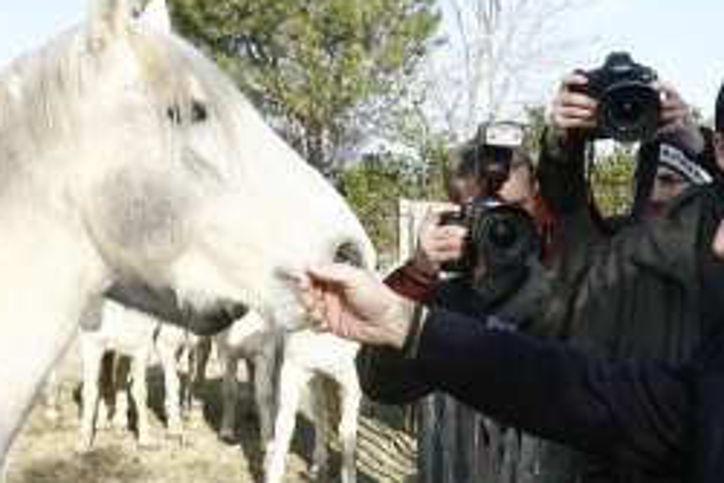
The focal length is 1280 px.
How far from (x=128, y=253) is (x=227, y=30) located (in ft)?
90.7

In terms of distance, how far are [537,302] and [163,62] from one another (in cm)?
114

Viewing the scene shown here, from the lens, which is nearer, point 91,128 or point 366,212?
point 91,128

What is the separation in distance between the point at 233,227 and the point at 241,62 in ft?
90.6

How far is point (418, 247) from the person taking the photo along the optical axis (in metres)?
2.93

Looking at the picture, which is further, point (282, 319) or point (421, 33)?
point (421, 33)

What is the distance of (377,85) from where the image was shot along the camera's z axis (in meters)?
28.9

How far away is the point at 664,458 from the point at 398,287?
3.49 feet

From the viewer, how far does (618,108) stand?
325 cm

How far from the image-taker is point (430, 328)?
2.37 meters

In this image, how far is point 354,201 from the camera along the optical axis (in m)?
20.3

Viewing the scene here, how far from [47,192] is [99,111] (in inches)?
8.2

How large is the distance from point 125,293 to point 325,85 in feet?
85.3

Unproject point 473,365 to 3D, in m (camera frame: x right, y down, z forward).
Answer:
(0.20, 0.23, 2.31)

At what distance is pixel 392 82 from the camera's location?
29177mm

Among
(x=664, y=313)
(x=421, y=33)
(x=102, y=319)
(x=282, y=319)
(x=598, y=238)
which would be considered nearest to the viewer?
(x=282, y=319)

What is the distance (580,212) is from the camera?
153 inches

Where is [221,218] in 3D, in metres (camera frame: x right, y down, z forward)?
(-0.30, -0.05, 2.75)

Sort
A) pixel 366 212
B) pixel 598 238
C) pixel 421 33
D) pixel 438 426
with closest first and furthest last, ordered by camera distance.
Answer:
pixel 598 238, pixel 438 426, pixel 366 212, pixel 421 33

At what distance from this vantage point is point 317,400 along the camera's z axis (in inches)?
398

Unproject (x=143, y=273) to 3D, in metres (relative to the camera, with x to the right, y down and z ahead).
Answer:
(-0.48, 0.07, 2.81)

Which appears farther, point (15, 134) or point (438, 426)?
point (438, 426)

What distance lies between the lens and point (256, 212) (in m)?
2.74
